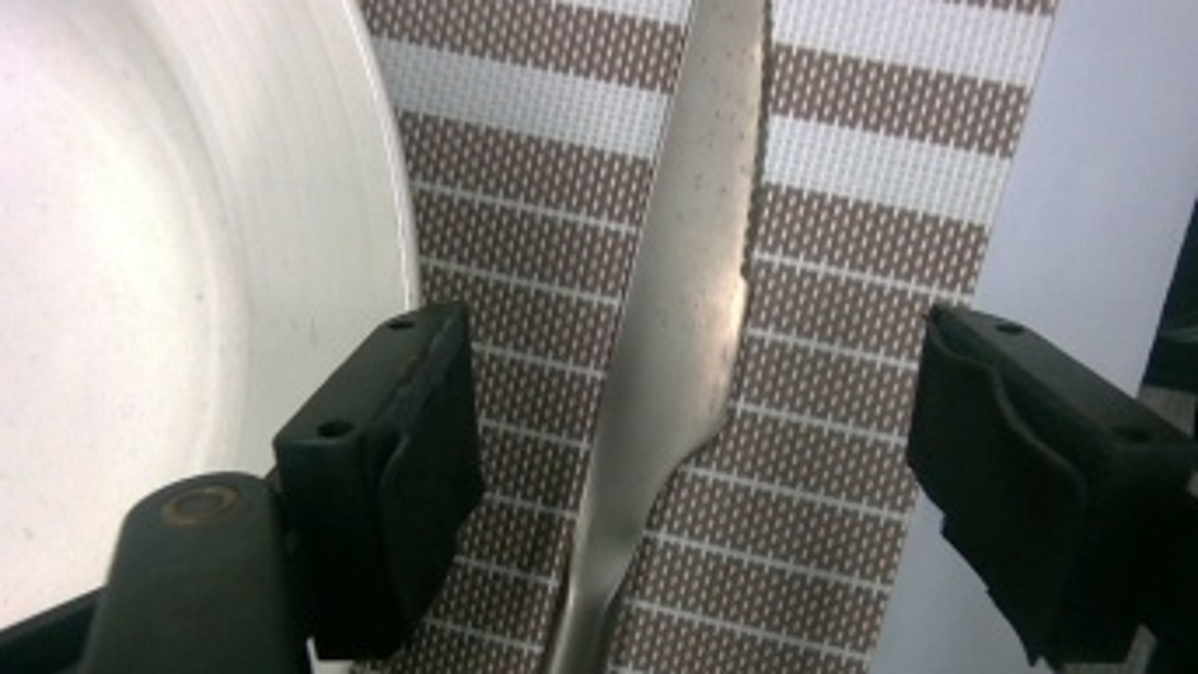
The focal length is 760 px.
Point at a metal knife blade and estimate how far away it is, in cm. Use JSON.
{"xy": [661, 417], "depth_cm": 13.2}
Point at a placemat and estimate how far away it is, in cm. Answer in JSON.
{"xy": [525, 54], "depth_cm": 13.0}
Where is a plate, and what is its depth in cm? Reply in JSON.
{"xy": [162, 239], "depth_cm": 13.0}
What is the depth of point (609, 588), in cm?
13.5
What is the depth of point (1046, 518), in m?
0.075
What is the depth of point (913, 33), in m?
0.124
